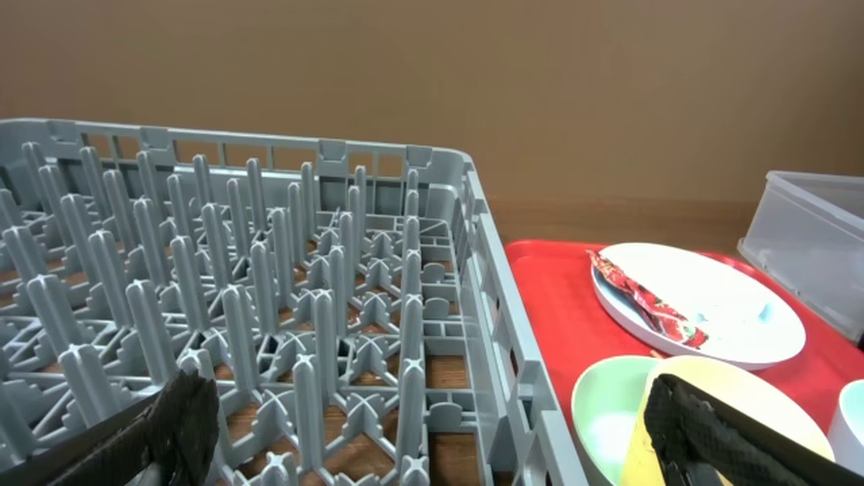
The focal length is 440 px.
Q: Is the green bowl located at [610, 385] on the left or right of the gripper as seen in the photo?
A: right
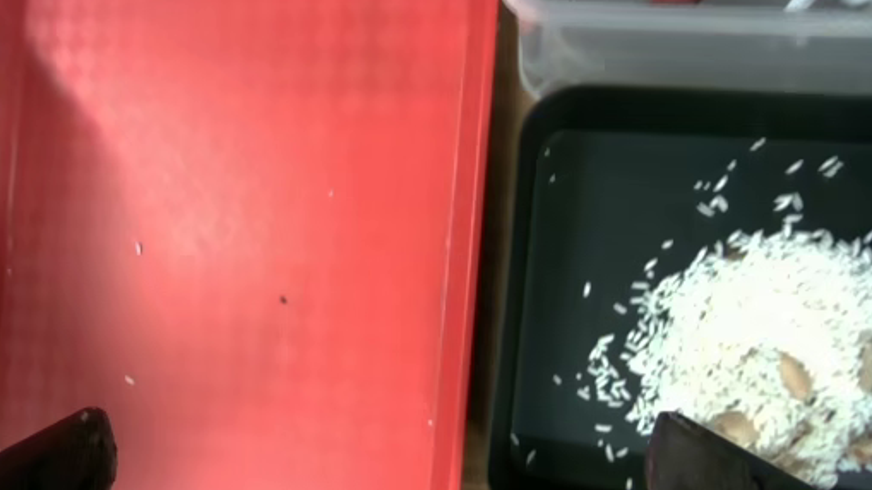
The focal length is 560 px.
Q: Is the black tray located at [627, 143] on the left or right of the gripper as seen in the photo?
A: right
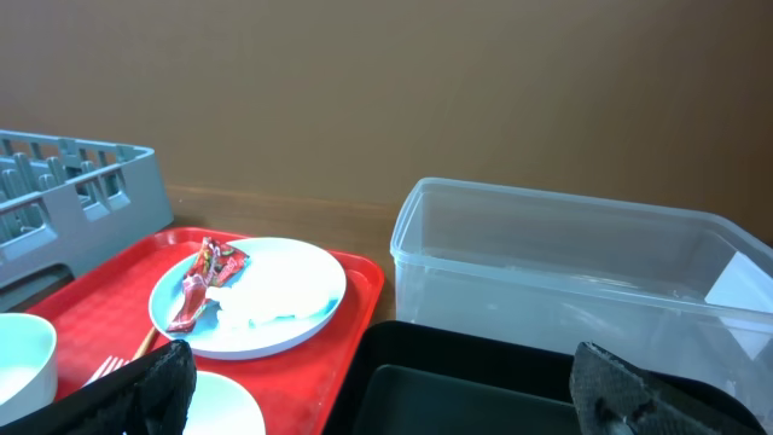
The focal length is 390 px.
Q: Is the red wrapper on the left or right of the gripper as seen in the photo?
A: left
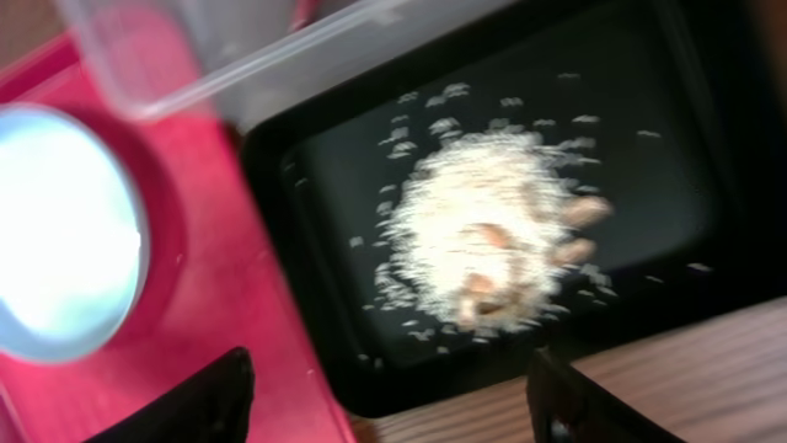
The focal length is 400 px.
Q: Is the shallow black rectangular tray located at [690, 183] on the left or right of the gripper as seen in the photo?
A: right
